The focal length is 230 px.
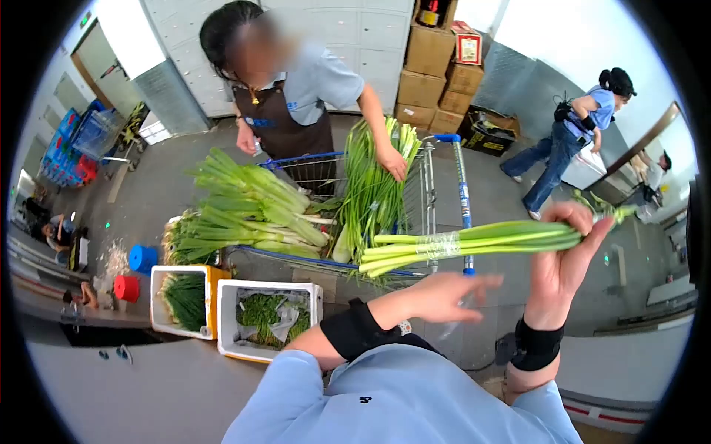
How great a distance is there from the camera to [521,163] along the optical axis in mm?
1744

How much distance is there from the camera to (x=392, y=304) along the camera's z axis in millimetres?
348

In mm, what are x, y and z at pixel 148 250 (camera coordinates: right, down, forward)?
(-1721, 156, 1284)

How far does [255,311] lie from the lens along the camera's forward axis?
1289mm

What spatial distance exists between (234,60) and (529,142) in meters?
2.854

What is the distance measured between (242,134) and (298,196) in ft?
1.350

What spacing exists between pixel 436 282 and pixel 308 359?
0.778 ft

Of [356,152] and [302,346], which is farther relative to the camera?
[356,152]

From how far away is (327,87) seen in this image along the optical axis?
0.567m

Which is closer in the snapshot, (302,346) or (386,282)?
(302,346)

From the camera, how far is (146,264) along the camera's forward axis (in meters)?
1.249

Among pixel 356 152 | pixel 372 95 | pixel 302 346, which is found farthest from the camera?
pixel 356 152

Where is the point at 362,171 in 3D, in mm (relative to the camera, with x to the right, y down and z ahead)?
(18, -219, 810)

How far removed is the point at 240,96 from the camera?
58.1 centimetres

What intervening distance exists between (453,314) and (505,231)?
0.177 m

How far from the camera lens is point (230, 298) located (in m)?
1.181

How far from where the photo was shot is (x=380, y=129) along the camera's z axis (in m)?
0.674

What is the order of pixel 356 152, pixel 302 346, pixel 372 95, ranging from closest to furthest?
pixel 302 346 < pixel 372 95 < pixel 356 152

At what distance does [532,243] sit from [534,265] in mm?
42

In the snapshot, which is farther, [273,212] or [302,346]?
[273,212]

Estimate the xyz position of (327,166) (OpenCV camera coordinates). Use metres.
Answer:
(-0.121, -0.266, 0.905)

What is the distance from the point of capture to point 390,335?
0.377 m

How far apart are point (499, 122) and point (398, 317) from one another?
8.076 ft
